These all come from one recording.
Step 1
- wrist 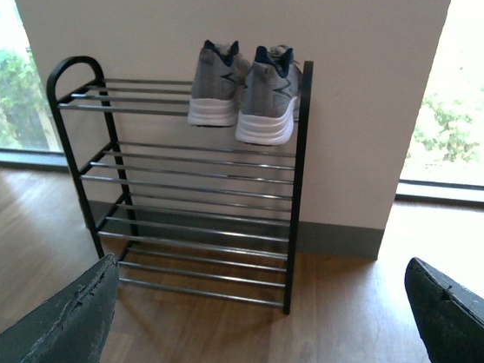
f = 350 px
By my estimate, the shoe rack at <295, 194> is 0.626 meters from the camera.
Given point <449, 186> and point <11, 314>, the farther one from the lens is point <449, 186>.
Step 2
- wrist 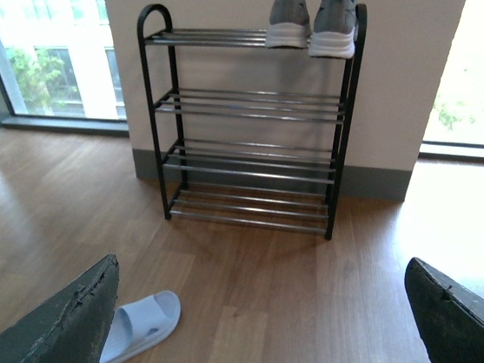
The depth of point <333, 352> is 0.647 meters.
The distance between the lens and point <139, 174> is 1.206 meters.
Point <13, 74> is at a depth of 1.566 meters.
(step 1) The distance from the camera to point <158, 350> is 0.763 meters.
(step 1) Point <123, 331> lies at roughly 0.803 meters from the camera.
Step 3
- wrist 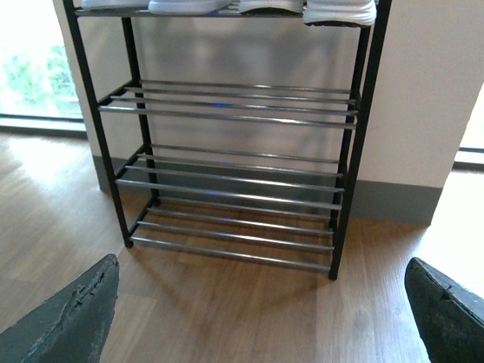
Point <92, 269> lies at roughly 0.088 meters from the camera.
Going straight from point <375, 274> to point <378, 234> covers 0.150 meters.
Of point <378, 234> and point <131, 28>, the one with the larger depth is point <378, 234>.
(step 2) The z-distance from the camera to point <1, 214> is 0.997 meters.
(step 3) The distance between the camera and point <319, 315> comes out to 0.703 meters.
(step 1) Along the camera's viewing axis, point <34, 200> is 1.274 meters out.
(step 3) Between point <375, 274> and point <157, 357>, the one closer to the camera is point <157, 357>.
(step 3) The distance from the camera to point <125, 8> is 0.576 meters.
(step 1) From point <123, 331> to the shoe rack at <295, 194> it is 0.532 meters.
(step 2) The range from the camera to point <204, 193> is 1.080 meters.
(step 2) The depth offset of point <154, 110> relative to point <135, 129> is -0.249 meters.
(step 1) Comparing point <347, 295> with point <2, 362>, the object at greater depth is point <347, 295>.
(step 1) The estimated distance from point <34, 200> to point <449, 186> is 1.496 meters.
